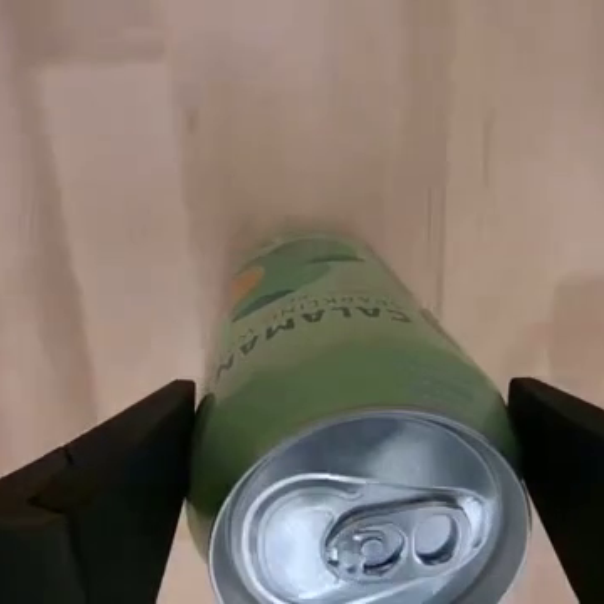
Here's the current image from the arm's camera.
Operator: Which horizontal and vertical shift centers the end effector on the lid at pixel (x=361, y=520) in cm?
Robot: Left by 0.2 cm; down by 0.8 cm
